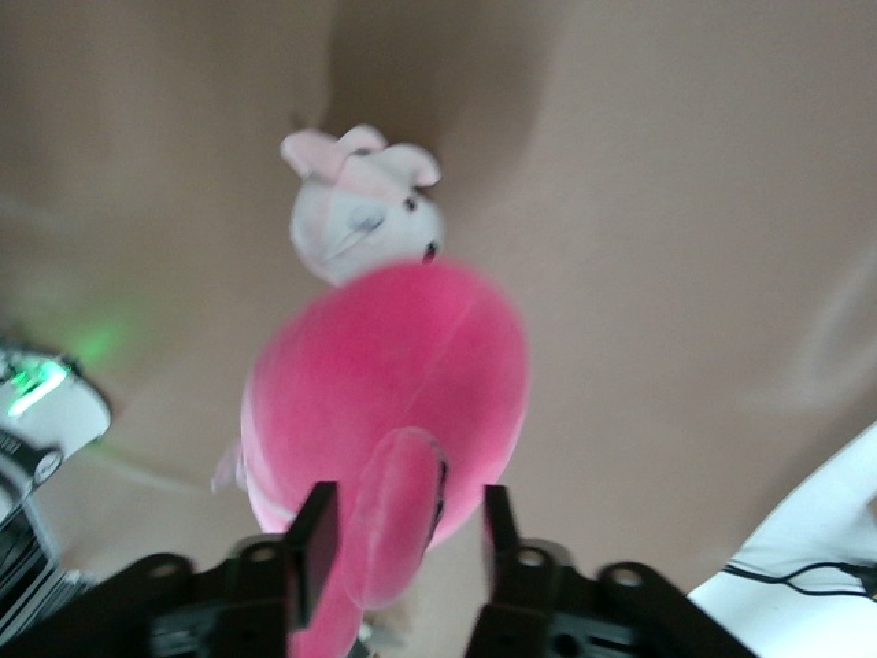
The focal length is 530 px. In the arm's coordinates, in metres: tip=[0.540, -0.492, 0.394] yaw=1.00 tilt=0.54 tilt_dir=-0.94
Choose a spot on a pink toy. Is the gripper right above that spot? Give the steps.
Pink toy: at (388, 391)
Going straight down, the gripper lands at: (424, 483)
Gap right in the image ≈ -0.021 m
Gap up in the image ≈ 0.014 m
Image right, in the arm's axes = (cos(yaw), sin(yaw)) = (cos(1.00), sin(1.00)) = (0.540, 0.841)
Image up, in the arm's axes = (-sin(yaw), cos(yaw)) = (-0.841, 0.540)
Move = gap right · image right + gap up · image up = -0.021 · (0.540, 0.841) + 0.014 · (-0.841, 0.540) = (-0.023, -0.010) m
Goal = tip + move = (0.540, -0.492) + (-0.023, -0.010) = (0.517, -0.502) m
Length of the move = √((-0.023)² + (-0.010)²) = 0.025 m
Lined up (within 0.02 m)? 0.025 ≥ 0.02, so no
